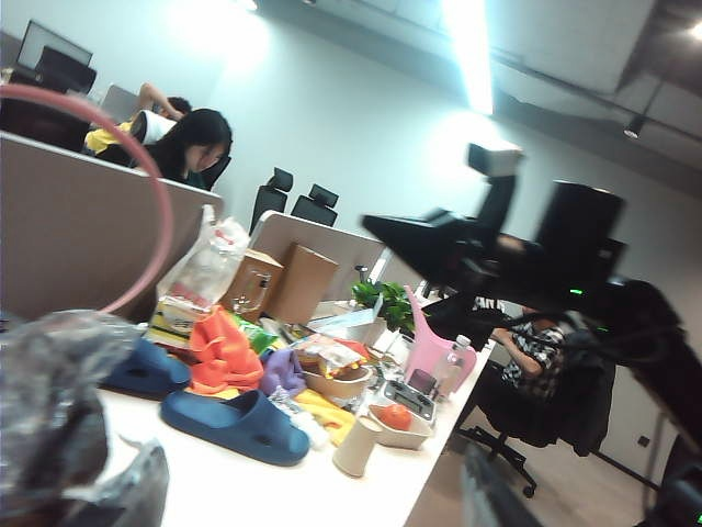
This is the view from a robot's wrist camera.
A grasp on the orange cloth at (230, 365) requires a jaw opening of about 12 cm.
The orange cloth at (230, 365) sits 103 cm from the camera.
